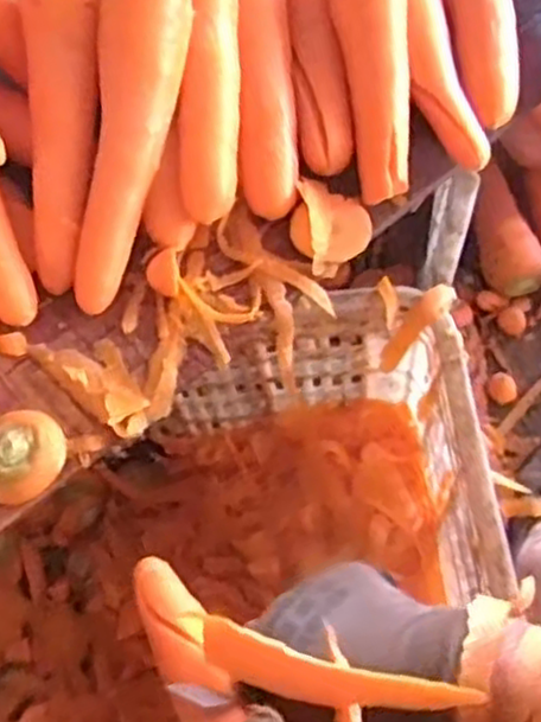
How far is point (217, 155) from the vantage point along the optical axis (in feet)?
1.703

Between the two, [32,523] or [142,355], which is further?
[32,523]

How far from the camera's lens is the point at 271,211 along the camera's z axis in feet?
1.781

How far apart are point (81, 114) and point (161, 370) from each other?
16.8 centimetres

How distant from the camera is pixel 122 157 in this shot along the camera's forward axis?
505 millimetres

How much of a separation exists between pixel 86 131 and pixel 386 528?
38.1 cm

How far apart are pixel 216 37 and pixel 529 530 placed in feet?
1.601

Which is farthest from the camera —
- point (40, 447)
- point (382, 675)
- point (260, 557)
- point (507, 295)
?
point (507, 295)

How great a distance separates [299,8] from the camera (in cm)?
58.6

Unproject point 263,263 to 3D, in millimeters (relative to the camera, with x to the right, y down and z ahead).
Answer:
(-4, -63, 532)

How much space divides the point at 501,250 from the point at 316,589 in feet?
1.847

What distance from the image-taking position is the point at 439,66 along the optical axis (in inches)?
22.40

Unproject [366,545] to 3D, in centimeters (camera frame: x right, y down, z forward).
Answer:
(7.5, 14.5, 67.0)

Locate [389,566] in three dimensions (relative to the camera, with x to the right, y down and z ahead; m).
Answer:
(0.092, 0.159, 0.660)

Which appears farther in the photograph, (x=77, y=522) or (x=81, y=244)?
(x=77, y=522)

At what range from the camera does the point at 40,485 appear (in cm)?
47.6

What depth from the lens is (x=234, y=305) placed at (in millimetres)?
527

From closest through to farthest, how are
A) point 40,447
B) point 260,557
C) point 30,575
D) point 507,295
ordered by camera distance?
point 40,447
point 260,557
point 30,575
point 507,295

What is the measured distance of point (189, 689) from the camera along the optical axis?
411 mm

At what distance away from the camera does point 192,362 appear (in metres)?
0.512

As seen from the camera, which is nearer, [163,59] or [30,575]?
[163,59]

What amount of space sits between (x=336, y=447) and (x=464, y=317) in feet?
0.845

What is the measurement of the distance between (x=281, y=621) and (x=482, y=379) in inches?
19.97
